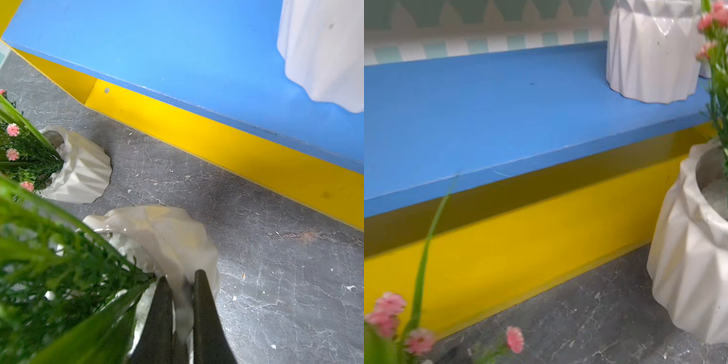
Depth of pixel column 453, row 152 from the viewer? Roughly is fine.
24cm

What is the depth separation between pixel column 672, row 10 and pixel column 571, row 24, the farther of the two? Roughly is fine.
36cm

Quick check: how far is pixel column 571, row 24 from pixel column 468, row 95? Roughly is fine.
37cm

Give an estimate of the distance between pixel column 672, row 10 and pixel column 555, row 289. Roughly is fine.
25cm

What's the camera's distance to pixel column 468, row 95? Roughly is fine.
30cm

Would pixel column 654, row 3 be farther from the viewpoint than pixel column 555, row 289? True or false?
False

